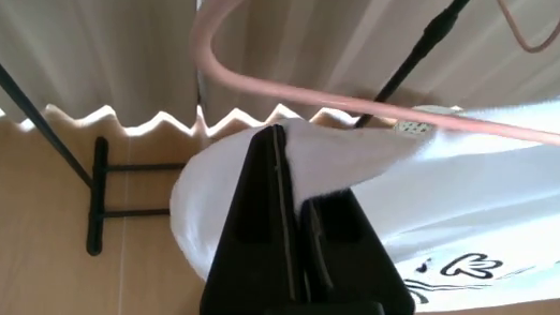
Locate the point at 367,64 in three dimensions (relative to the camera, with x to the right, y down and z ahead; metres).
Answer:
(0.280, -0.300, 1.141)

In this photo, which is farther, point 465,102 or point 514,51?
point 465,102

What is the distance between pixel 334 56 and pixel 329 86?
14.6 centimetres

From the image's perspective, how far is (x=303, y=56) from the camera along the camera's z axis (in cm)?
106.0

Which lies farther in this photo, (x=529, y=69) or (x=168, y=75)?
(x=529, y=69)

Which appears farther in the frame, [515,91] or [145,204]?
[515,91]

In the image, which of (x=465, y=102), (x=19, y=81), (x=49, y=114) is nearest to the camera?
(x=19, y=81)

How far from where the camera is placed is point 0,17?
76.5cm

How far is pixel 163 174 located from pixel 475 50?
43.03 inches

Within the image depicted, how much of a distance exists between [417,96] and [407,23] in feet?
1.510

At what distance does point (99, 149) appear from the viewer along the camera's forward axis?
1.190m

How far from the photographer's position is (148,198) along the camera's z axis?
3.855 feet

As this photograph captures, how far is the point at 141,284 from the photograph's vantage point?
1.062 metres

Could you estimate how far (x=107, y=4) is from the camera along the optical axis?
0.766 m

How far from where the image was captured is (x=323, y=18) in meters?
0.921

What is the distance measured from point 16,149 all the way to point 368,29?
1.218 meters

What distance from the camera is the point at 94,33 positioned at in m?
0.836

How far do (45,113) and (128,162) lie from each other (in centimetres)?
36.5

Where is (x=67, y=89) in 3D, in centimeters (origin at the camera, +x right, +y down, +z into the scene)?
(-66.9, -21.4, 105.3)

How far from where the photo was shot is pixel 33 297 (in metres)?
0.989

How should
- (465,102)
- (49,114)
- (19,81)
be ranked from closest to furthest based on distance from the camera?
(19,81) < (49,114) < (465,102)

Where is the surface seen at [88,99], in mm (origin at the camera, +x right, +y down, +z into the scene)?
(-648, -198, 1141)

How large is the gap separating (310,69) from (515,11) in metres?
0.561
